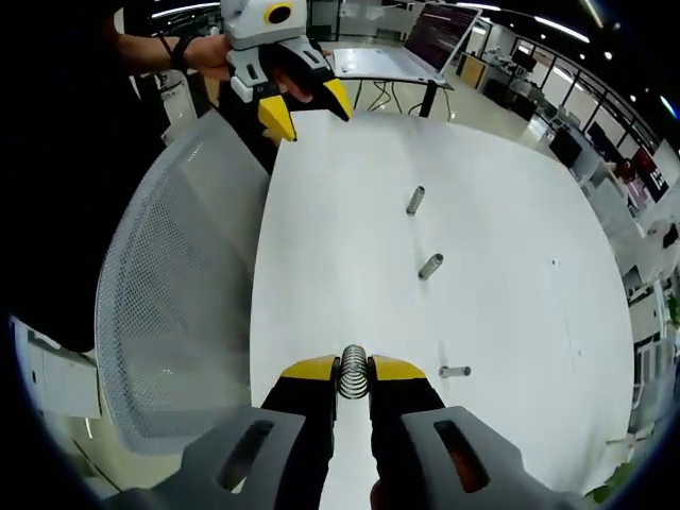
From the viewpoint of this photo, the point at 528,321 is twenty-eight centimetres away.
From where the picture was taken, the point at 403,427 is about five centimetres away.
The photo places the point at 168,157 at a depth of twenty centimetres.
The camera's distance to the point at 318,276 comes out to thirty centimetres.
Between the point at 345,198 and the point at 411,287, the more distant from the lens is the point at 345,198.
The camera's distance to the point at 526,354 comes out to twenty-six centimetres.
Measured point to point, the point at 168,157 and the point at 528,321 are fifty-nine centimetres apart.
